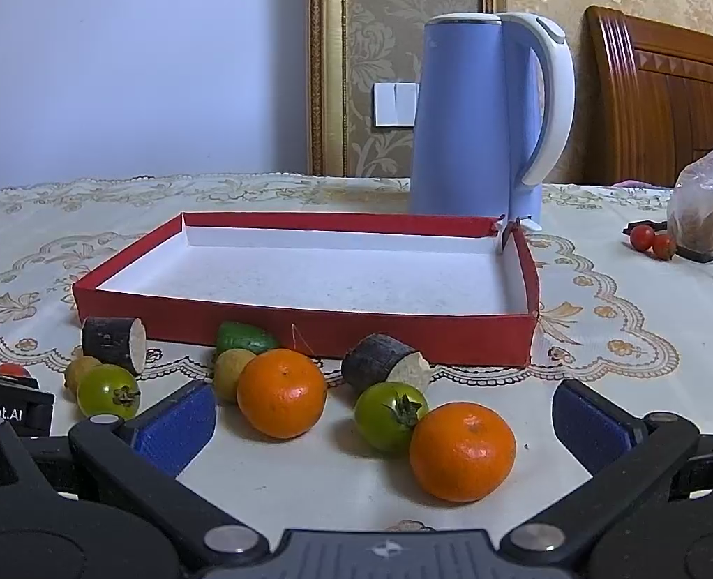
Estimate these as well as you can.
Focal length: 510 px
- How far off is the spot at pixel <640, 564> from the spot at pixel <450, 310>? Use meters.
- 0.324 m
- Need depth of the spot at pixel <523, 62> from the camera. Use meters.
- 0.459 m
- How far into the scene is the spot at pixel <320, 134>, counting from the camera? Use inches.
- 39.6 in
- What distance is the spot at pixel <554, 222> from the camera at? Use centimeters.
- 56.8 cm
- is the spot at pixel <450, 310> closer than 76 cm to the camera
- yes
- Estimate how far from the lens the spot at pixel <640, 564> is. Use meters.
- 0.048 m
